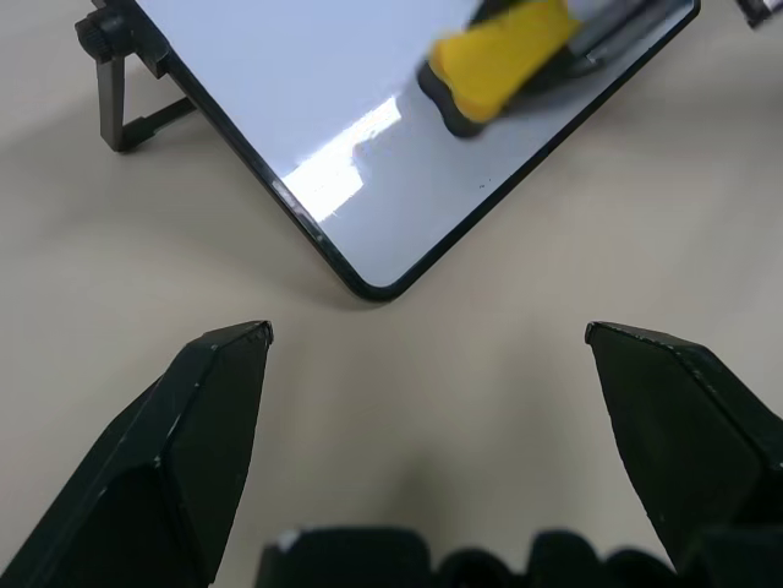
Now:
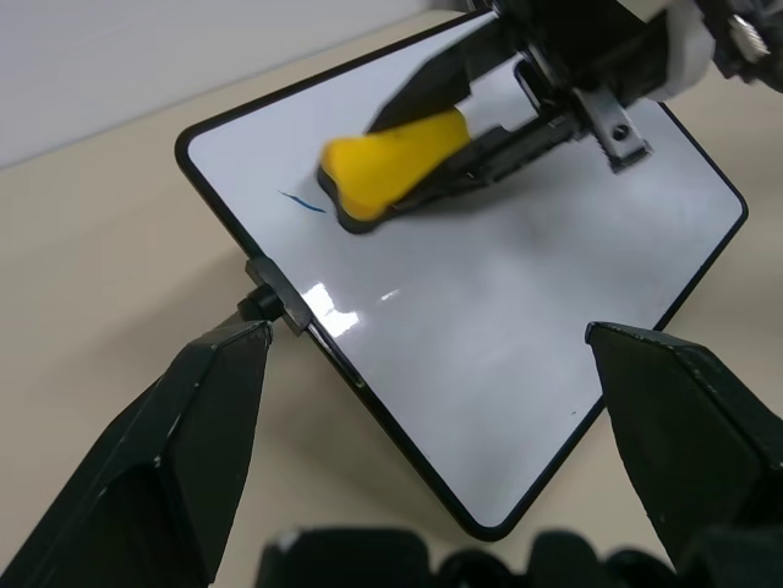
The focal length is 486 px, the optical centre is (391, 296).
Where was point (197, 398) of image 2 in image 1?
on the gripper
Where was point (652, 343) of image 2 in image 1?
on the gripper
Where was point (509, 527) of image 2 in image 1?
[401, 289]
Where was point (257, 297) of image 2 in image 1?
[98, 18]
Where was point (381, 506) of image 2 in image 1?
[272, 286]
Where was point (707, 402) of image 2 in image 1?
on the gripper
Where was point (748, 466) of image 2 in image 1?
on the gripper
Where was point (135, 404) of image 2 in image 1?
on the gripper
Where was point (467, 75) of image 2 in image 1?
out of view
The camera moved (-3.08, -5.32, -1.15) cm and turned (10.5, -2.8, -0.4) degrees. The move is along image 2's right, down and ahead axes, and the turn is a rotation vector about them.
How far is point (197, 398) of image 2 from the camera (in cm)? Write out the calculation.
Match in image 1: it moves with the camera, so can't triangulate
Depth by eye: about 6.7 cm
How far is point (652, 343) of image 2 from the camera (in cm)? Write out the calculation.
Match in image 1: it moves with the camera, so can't triangulate
Depth by eye: about 8.2 cm
